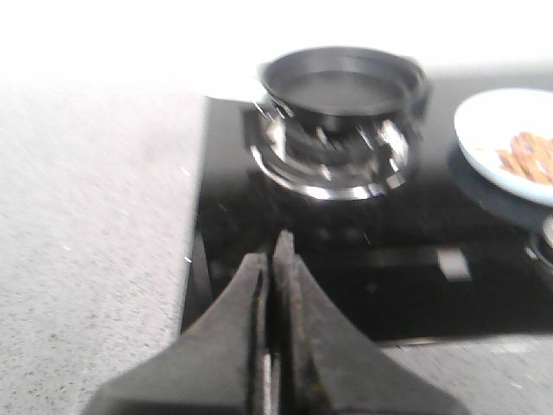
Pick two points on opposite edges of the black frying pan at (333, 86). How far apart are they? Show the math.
True size ≈ 15.4 cm
Opposite edges: (269, 93), (426, 83)
Size in the image = √((426 − 269)² + (93 − 83)²) = 157 px
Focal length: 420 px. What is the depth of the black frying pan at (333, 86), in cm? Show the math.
Distance = focal length × true size ÷ size in the image = 420 × 15.4 ÷ 157 = 41.2 cm
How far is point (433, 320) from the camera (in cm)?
30.4
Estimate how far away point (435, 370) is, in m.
0.279
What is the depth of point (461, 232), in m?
0.372
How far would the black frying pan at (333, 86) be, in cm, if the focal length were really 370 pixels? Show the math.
Distance = focal length × true size ÷ size in the image = 370 × 15.4 ÷ 157 = 36.3 cm
